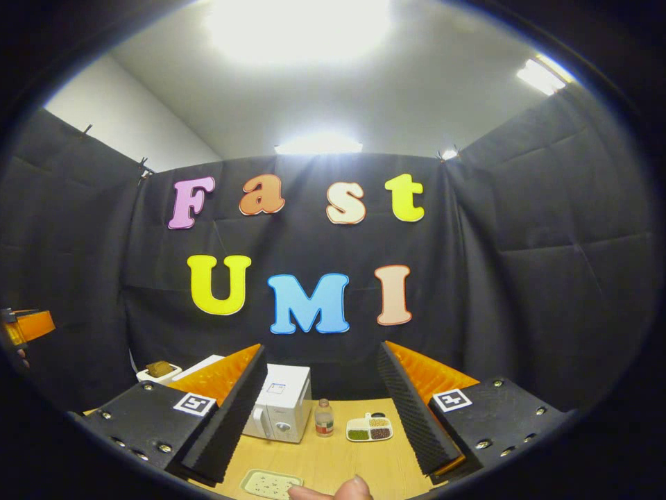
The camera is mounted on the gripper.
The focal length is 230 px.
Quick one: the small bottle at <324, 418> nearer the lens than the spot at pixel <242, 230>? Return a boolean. True
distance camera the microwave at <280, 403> It's about 43.1 cm away.
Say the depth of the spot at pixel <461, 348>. Looks like 75.1 cm.
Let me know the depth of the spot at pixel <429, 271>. The camera is 93.4 cm from the spot at pixel <429, 271>.
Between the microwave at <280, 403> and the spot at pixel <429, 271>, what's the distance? Around 83.0 cm.
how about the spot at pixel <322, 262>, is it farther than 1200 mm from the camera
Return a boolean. False
